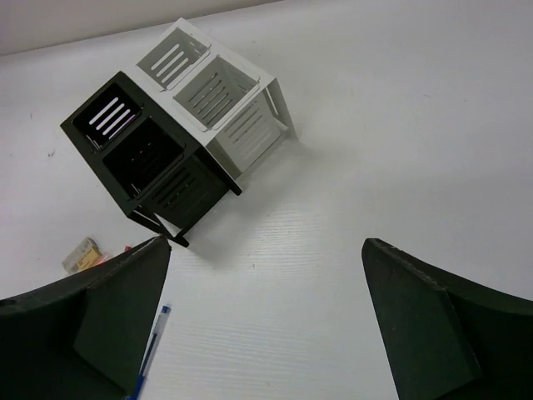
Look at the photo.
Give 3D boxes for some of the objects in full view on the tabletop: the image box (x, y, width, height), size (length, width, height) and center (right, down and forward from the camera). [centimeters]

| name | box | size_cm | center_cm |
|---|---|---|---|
| white plastic basket | [124, 18, 172, 161] | [18.2, 10.8, 13.0] | [-6.9, -12.6, 44.0] |
| black plastic basket | [61, 72, 180, 175] | [18.3, 10.9, 13.0] | [-14.9, -5.0, 43.3] |

